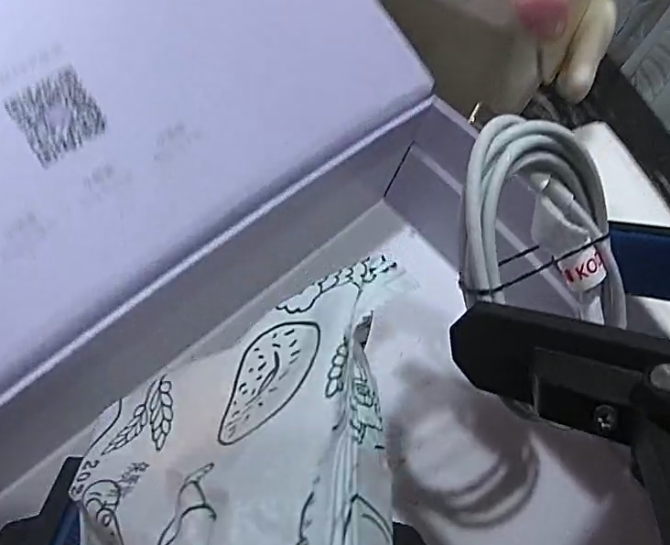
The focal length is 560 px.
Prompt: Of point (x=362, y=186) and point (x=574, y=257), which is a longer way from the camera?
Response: point (x=362, y=186)

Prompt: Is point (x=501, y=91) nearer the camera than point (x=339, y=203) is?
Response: no

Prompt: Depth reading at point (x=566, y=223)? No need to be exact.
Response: about 123 mm

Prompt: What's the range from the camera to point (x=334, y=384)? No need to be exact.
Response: about 84 mm

